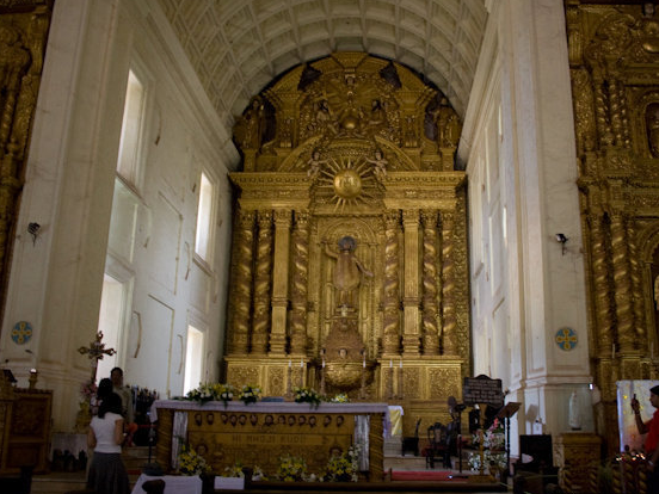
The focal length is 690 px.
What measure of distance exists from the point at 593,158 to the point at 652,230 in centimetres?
178

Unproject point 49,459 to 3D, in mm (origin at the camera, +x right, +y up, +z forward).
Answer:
(-4263, -3249, 10875)

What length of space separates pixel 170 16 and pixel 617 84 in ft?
34.4

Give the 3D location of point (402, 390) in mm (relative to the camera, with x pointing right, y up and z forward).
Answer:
(2145, -4195, 20239)

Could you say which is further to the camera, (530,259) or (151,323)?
(151,323)

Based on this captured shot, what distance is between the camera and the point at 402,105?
912 inches

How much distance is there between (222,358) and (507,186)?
1179cm

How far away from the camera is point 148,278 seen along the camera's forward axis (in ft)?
53.1

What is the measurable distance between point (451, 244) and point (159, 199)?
940cm

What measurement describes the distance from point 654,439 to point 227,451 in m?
6.46

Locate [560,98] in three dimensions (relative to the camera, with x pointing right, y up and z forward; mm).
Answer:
(4205, 2707, 12411)

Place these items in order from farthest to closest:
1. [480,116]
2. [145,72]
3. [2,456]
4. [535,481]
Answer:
[480,116], [145,72], [2,456], [535,481]

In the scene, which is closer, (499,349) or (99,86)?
(99,86)

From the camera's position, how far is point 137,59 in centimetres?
1537

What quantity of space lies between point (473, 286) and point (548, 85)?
10.1 m

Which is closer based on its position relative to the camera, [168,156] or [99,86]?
[99,86]

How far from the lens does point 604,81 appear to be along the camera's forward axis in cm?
1316

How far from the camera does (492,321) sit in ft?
57.2

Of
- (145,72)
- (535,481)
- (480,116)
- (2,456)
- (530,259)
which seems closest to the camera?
(535,481)

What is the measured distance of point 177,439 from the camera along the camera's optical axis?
10.7 m

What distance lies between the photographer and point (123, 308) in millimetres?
14764

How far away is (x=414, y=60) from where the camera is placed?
23.1 metres

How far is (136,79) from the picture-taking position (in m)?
15.6
